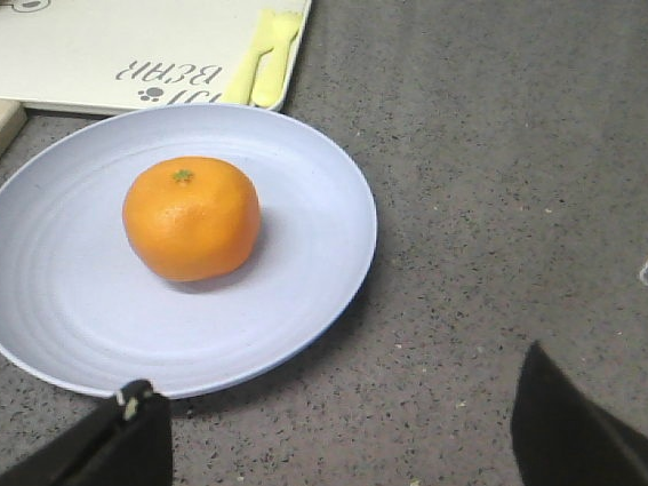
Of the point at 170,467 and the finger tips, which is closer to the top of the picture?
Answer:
the finger tips
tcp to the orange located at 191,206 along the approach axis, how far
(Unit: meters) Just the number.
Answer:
0.195
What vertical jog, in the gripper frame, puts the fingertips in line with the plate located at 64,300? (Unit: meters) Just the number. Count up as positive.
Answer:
-0.064
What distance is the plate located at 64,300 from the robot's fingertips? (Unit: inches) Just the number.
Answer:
10.2
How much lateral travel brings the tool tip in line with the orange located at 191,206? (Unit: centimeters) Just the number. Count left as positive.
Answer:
7.7
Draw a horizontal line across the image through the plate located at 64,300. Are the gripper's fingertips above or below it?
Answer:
below
